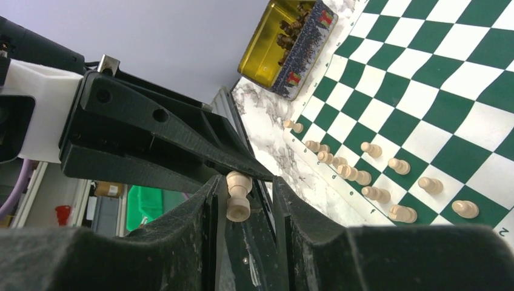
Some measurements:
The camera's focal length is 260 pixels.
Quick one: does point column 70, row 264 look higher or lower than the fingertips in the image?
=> Lower.
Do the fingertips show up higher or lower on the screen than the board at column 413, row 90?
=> Lower.
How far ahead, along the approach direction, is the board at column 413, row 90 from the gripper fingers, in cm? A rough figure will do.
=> 17 cm.
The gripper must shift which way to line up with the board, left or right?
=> Right.
